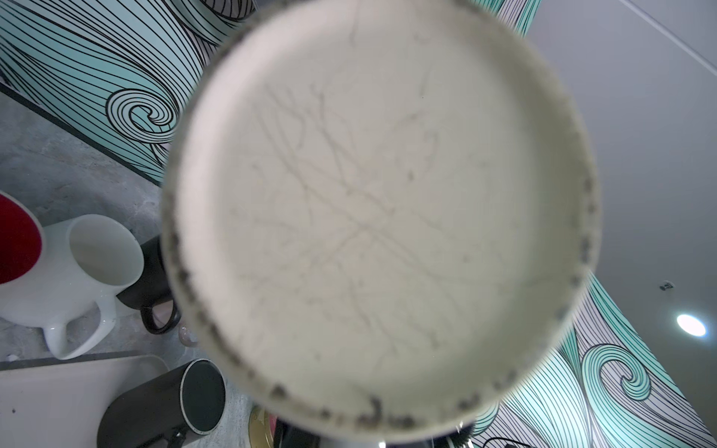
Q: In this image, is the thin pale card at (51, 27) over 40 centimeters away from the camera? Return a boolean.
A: I can't find the thin pale card in this picture.
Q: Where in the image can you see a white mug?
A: (89, 279)
